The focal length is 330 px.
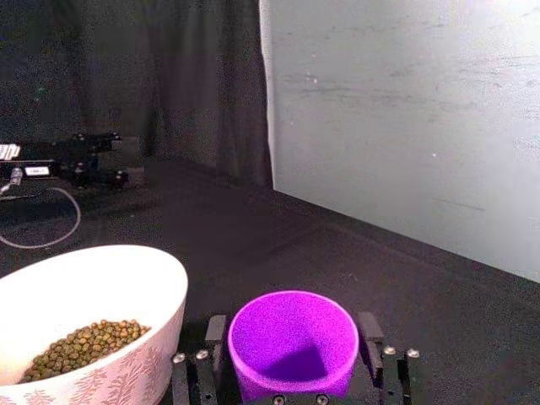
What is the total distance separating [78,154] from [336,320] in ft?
1.177

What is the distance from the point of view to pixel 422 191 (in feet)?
2.303

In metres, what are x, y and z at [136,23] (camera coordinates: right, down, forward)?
(-0.319, -0.432, 0.790)

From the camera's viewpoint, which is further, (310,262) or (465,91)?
(465,91)

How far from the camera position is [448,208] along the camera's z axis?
0.669 meters

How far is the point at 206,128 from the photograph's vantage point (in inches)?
37.20

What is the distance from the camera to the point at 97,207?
546 mm

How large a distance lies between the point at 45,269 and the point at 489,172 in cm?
67.4

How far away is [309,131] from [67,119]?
594mm

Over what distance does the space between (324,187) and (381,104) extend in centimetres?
27.4

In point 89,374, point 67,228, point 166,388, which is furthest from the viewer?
point 67,228

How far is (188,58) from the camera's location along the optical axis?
875 mm

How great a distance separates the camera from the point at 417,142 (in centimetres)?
68.1

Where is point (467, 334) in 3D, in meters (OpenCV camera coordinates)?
(0.163, 0.109, 0.271)

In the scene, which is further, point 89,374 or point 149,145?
point 149,145

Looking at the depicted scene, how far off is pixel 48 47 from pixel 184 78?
0.305 meters

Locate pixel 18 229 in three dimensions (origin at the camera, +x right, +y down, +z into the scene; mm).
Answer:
(-361, 37, 474)

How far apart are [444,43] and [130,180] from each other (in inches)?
23.03

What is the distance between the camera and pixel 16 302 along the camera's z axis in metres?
0.224

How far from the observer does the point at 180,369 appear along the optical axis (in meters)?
0.129

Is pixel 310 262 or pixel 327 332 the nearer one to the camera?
pixel 327 332

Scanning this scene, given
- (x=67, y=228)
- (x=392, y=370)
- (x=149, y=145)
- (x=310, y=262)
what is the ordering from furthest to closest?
(x=149, y=145), (x=67, y=228), (x=310, y=262), (x=392, y=370)

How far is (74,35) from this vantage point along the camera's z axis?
73.6 cm
